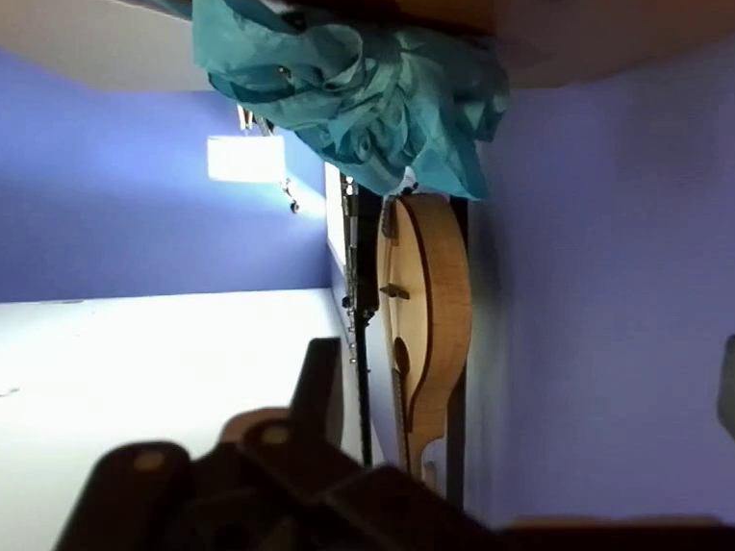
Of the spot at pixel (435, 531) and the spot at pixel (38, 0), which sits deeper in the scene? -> spot at pixel (38, 0)
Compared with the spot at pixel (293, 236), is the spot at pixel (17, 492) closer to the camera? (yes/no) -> yes
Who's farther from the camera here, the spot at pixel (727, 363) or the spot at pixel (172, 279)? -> spot at pixel (172, 279)
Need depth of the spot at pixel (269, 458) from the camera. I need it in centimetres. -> 10.9
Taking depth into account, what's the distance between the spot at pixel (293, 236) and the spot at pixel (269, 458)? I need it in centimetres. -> 454.0
